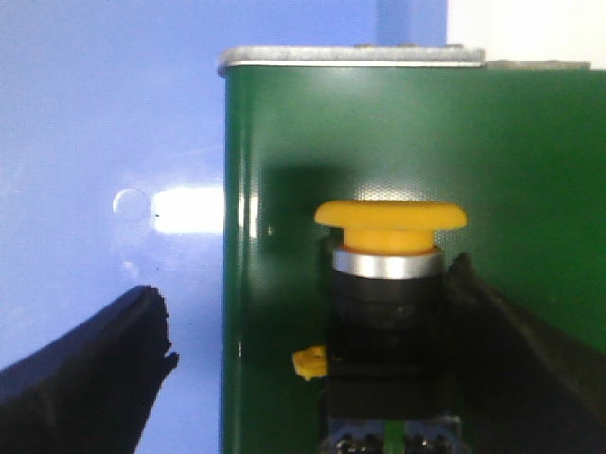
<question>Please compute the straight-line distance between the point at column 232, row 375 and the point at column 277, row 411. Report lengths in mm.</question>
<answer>around 18 millimeters</answer>
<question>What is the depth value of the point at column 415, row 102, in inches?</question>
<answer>around 5.6 inches</answer>
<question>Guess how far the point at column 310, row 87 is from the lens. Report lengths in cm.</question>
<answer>around 14.2 centimeters</answer>
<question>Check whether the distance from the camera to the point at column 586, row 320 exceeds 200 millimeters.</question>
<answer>no</answer>
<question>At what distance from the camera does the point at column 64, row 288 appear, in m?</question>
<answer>around 0.209 meters</answer>
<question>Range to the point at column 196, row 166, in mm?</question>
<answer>around 209 millimeters</answer>
